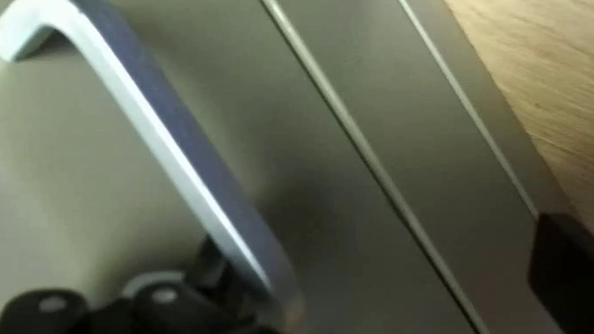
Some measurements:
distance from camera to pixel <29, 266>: 134mm
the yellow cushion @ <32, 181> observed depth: Yellow cushion not visible
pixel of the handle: <163, 117>
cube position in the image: Not in the image
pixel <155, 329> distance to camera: 106mm
